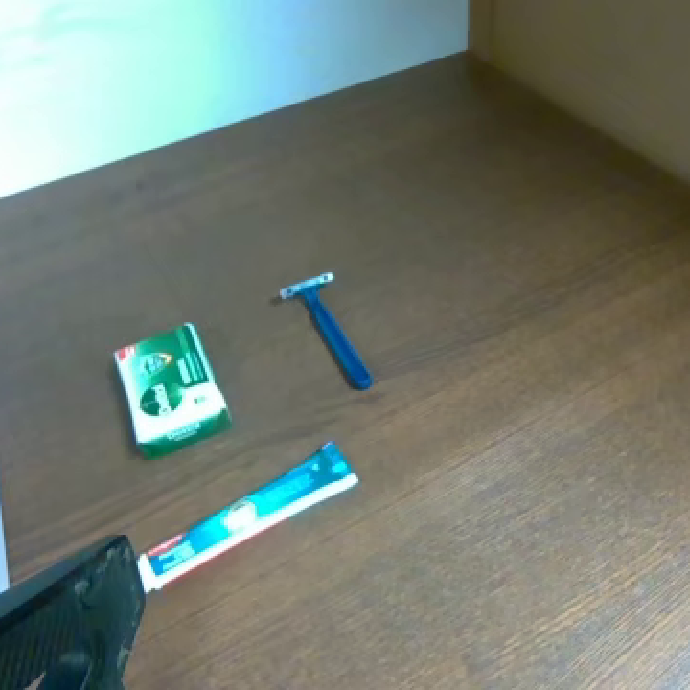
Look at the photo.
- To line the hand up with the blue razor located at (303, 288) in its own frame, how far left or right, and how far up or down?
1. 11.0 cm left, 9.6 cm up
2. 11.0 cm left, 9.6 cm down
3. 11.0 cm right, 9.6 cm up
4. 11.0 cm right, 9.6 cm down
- 2. 11.0 cm left, 9.6 cm down
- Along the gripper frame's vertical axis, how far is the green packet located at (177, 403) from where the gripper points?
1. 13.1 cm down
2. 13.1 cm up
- 1. 13.1 cm down
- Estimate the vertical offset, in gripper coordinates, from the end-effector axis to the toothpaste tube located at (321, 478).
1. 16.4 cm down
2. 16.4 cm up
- 1. 16.4 cm down
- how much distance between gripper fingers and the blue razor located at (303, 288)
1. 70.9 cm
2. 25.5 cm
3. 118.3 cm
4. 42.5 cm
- 4. 42.5 cm
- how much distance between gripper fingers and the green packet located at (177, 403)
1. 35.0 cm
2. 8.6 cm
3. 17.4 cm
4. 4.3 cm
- 1. 35.0 cm
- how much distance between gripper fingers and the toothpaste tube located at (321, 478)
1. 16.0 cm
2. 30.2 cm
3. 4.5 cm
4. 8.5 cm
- 2. 30.2 cm
